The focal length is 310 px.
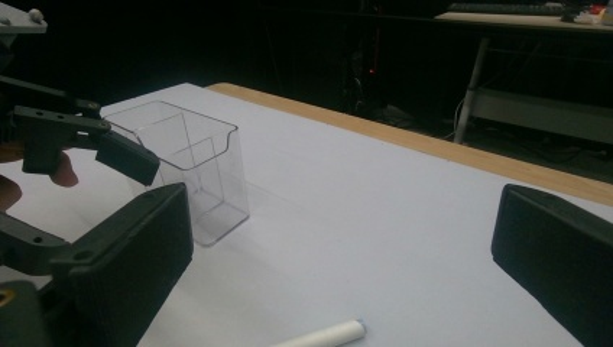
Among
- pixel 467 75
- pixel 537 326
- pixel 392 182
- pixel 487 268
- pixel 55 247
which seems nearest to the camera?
pixel 55 247

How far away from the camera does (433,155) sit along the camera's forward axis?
0.47 metres

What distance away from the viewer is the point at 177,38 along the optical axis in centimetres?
109.9

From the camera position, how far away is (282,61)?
5.350 ft

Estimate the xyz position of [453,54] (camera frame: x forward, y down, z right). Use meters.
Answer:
(1.776, -0.685, 0.841)

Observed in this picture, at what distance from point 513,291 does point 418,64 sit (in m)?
1.98

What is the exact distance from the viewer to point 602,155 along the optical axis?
172.1 cm

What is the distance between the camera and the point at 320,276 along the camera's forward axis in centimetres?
26.3

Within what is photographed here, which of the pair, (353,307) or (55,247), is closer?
(55,247)

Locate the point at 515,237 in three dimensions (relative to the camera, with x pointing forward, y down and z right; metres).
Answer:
(0.079, 0.016, 0.053)

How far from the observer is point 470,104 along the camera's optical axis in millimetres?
1604

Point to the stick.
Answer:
(326,337)

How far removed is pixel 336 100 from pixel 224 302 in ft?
5.03

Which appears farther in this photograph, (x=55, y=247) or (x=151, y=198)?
(x=55, y=247)

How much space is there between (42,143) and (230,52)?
127.1 centimetres

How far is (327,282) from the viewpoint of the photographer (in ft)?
0.84

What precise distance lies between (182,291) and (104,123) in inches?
5.49

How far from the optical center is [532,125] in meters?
1.52
